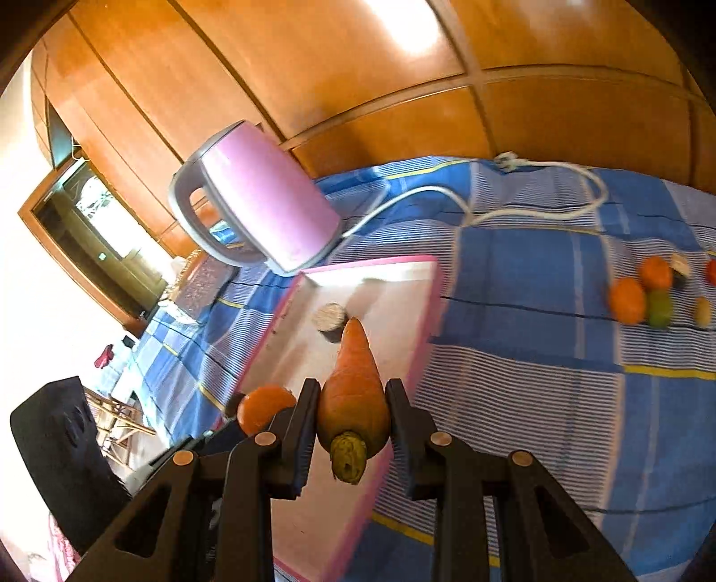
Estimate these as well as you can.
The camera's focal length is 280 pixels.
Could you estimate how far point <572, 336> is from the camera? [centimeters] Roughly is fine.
Depth: 17 centimeters.
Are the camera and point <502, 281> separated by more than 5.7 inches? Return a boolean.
True
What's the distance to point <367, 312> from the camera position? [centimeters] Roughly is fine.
The depth is 29 centimeters.
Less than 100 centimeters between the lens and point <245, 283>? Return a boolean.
True
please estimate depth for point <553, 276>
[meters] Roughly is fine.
Estimated at 0.20 meters.
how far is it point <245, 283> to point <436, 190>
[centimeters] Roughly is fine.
approx 39 centimeters
